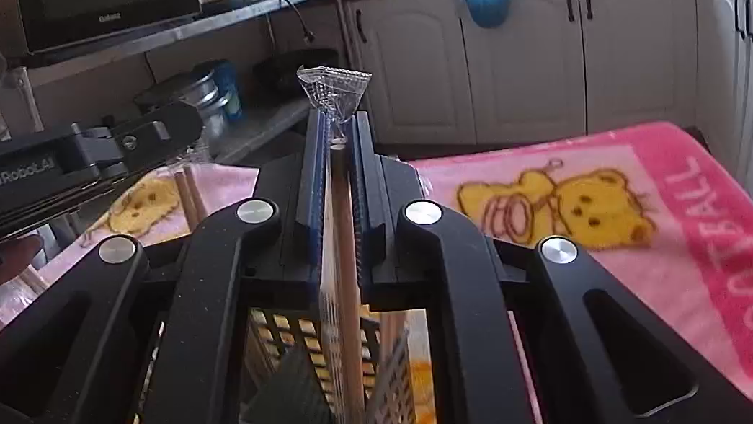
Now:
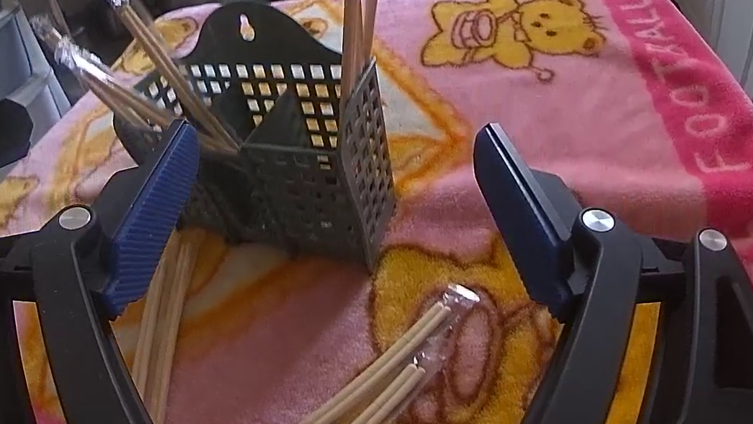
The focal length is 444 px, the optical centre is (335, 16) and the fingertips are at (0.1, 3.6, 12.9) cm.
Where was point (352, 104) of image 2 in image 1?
[379, 395]
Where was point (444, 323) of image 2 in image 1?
out of view
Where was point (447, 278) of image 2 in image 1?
out of view
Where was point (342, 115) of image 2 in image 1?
[366, 406]
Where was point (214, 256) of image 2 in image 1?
out of view
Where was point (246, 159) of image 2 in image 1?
out of view
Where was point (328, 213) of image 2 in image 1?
out of view
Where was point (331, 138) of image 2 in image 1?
[349, 404]
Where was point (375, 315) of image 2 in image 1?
out of view
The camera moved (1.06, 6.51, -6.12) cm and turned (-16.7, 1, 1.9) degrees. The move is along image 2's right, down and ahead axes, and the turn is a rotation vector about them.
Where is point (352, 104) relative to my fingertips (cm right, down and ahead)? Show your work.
Same point in image 1: (379, 395)
Lens distortion: too large to triangulate
Depth by eye ≈ 23.2 cm
Right of the camera = (x - centre x) · depth / focal length = (352 - 335) · 23.2 / 444 = 0.9 cm
Down from the camera = (y - centre y) · depth / focal length = (104 - 16) · 23.2 / 444 = 4.6 cm
From the fingertips = (right, down, depth) - fingertips = (0.9, 4.6, 23.2) - (0.1, 3.6, 12.9) = (0.8, 1.0, 10.3) cm
Would closing now pinch that exact spot? no
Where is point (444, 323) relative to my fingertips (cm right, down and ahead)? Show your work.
Same point in image 1: out of view, so can't triangulate
Depth by eye ≈ 20.2 cm
Right of the camera ≈ 6.2 cm
Down from the camera ≈ 17.4 cm
From the fingertips = (right, down, depth) - fingertips = (6.2, 17.4, 20.2) - (0.1, 3.6, 12.9) = (6.1, 13.8, 7.3) cm
Would closing now pinch that exact spot? no
